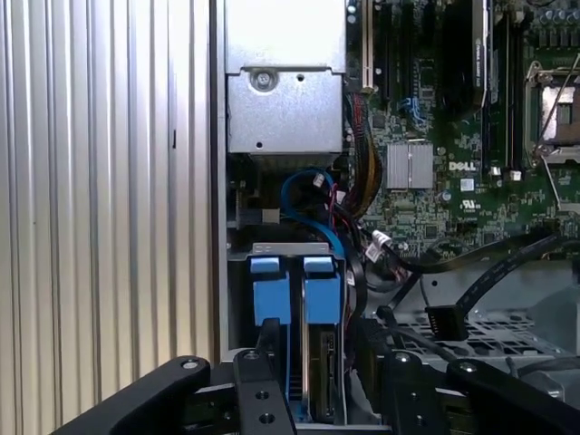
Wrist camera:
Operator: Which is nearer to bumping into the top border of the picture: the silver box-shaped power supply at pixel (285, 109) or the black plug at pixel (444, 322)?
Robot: the silver box-shaped power supply
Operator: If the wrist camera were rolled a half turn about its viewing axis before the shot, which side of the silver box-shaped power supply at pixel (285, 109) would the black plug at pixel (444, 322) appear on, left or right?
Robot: left
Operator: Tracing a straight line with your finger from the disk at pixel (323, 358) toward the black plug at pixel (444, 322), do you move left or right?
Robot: right
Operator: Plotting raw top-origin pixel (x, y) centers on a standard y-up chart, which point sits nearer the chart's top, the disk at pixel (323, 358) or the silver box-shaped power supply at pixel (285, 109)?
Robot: the disk
